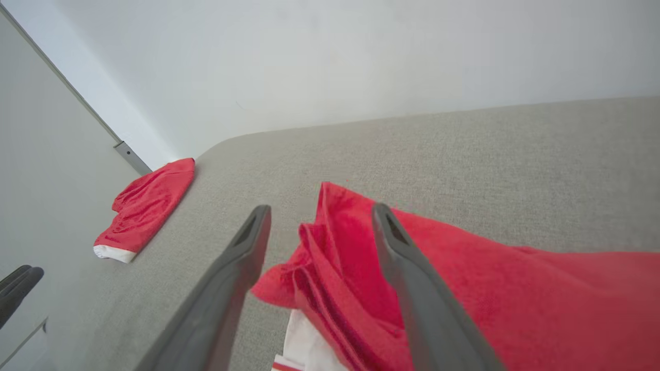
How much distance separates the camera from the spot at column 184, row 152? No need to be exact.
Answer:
The distance between the camera and the spot at column 184, row 152 comes out to 40 in.
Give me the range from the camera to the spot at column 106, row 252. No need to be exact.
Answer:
The spot at column 106, row 252 is at a depth of 14 in.
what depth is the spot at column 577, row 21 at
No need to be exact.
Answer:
Measured from the camera, the spot at column 577, row 21 is 13 in away.
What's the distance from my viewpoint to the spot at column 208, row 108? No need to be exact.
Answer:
The spot at column 208, row 108 is at a depth of 31 in.
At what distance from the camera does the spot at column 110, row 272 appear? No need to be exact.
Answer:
The depth of the spot at column 110, row 272 is 15 in.
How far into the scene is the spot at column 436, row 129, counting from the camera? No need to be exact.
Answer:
From the viewpoint of this photo, the spot at column 436, row 129 is 12 in away.
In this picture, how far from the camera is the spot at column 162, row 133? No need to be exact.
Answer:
From the lens, the spot at column 162, row 133 is about 40 in away.
